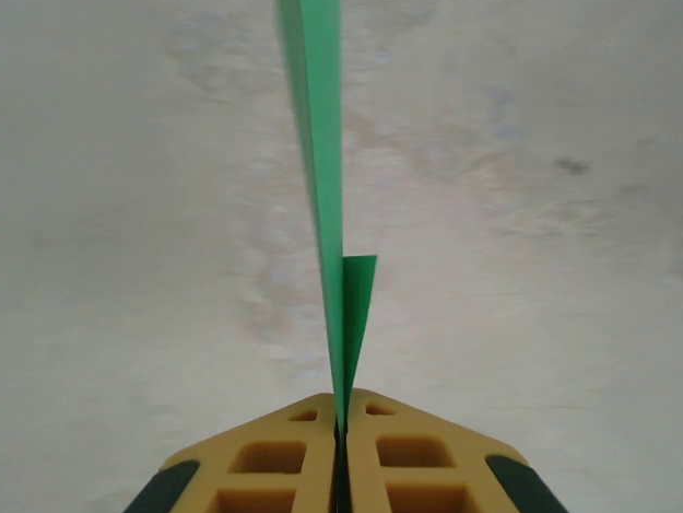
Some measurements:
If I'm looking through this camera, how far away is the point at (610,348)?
Roughly 0.35 meters.
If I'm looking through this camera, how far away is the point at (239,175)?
Roughly 0.30 meters.
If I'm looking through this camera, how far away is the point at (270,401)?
Roughly 0.27 meters.
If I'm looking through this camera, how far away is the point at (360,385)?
Roughly 0.29 meters.
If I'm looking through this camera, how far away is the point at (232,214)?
Roughly 0.30 meters.
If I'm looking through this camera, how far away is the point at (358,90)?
Roughly 0.35 meters.
